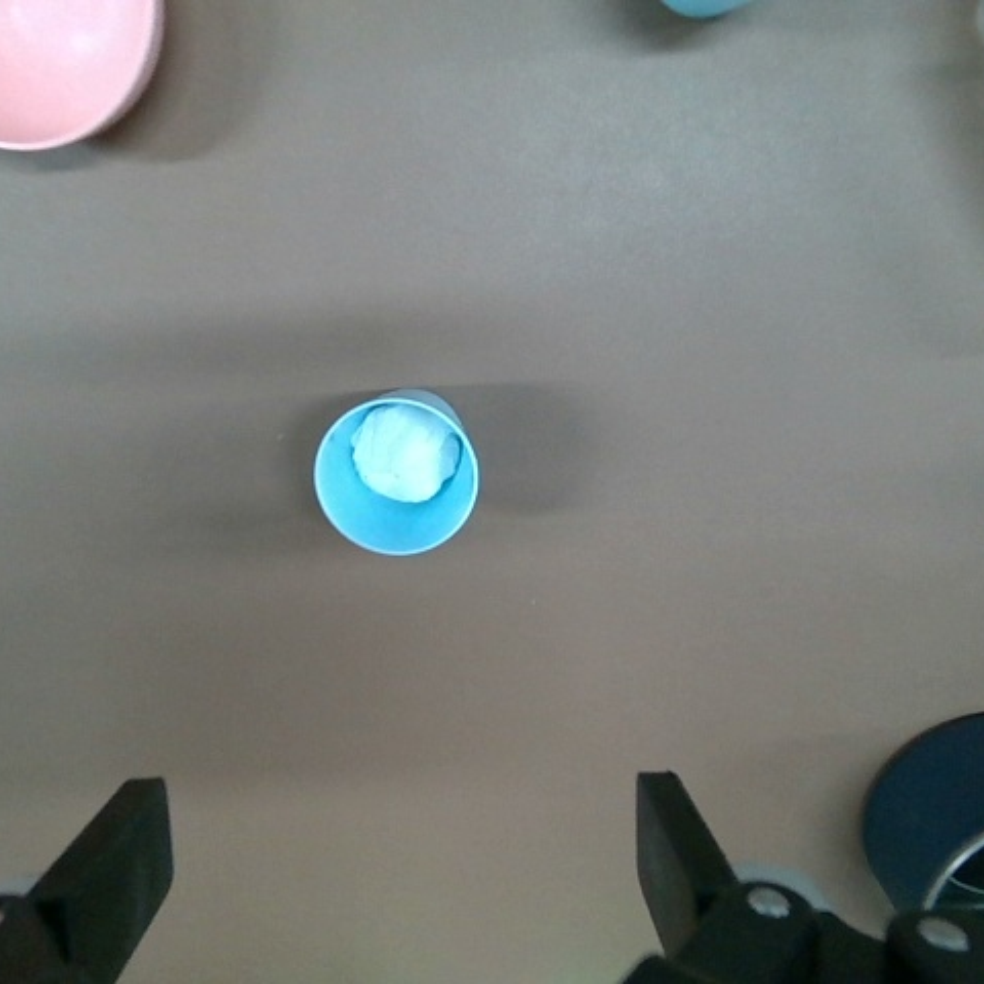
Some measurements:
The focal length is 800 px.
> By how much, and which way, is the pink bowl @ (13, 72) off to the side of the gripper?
From here, 8.0in left.
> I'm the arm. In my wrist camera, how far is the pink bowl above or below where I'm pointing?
That's 9.4in up, gripper frame.
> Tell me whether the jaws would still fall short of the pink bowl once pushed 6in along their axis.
Yes.
